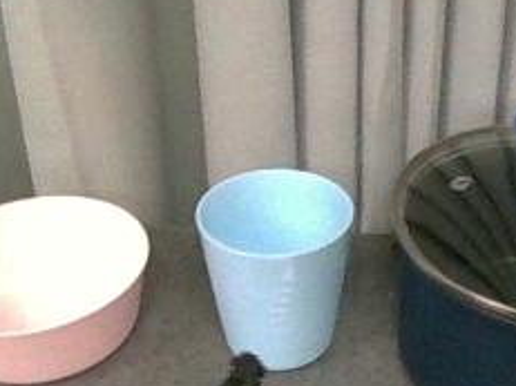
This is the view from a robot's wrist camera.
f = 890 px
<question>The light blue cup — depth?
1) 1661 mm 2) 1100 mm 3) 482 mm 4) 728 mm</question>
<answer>3</answer>
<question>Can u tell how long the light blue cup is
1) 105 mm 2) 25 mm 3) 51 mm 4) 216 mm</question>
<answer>1</answer>
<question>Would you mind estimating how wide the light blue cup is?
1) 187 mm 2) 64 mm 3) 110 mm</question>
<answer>2</answer>
